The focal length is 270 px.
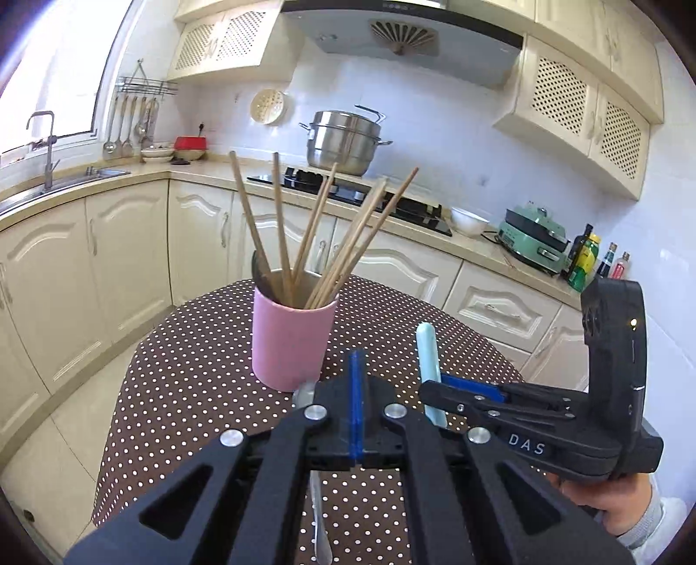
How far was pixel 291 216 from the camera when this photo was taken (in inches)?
32.84

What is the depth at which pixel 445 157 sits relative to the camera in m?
1.07

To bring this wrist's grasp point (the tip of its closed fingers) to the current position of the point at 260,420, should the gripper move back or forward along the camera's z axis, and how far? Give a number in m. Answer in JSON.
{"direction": "forward", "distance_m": 0.094}

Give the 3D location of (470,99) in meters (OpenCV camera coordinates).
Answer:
(0.554, -0.878, 0.913)

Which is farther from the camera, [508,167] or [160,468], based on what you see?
[508,167]

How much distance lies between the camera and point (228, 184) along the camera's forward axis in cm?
83.5

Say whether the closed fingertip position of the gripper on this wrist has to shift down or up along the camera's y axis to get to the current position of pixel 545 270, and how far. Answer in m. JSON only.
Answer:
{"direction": "up", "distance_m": 0.102}

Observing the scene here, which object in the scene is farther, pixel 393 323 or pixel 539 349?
pixel 539 349

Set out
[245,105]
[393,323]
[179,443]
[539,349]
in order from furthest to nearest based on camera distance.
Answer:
1. [245,105]
2. [539,349]
3. [393,323]
4. [179,443]

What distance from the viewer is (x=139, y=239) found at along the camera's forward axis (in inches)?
32.61

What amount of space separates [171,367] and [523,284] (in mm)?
863

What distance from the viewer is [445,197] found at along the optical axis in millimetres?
1147

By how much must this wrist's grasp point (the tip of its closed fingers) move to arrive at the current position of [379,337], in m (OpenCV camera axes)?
(0.042, 0.035, 0.256)

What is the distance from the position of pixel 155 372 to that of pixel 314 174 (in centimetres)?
91.5

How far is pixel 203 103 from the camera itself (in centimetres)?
118.8

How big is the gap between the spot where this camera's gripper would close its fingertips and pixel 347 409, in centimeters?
5.4

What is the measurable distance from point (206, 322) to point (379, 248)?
57.5cm

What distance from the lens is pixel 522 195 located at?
40.43 inches

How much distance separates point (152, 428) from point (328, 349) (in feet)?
0.78

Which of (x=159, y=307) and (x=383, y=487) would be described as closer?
(x=383, y=487)

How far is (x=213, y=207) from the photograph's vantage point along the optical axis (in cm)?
89.1

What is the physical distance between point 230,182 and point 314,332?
82.8 cm

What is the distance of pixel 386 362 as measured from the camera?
1.142 ft

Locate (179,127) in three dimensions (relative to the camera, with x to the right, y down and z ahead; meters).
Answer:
(-1.066, -1.007, 1.176)

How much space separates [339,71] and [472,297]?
122.5 centimetres

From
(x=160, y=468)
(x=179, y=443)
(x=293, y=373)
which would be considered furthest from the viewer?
(x=293, y=373)

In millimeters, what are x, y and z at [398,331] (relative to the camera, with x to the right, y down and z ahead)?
(74, 66, 408)
